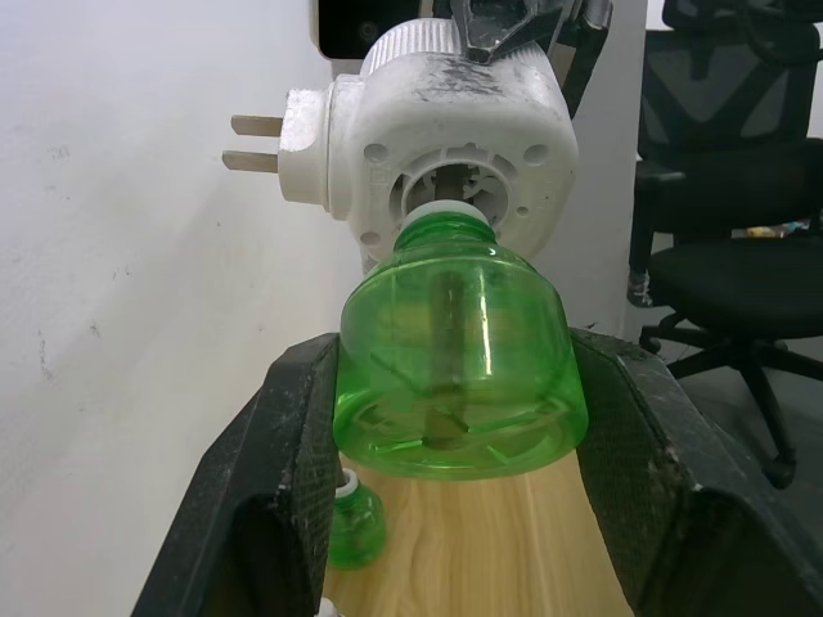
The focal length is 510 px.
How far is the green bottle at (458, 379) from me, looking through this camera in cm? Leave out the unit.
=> 7.6
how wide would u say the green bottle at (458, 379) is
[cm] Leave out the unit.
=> 3.9
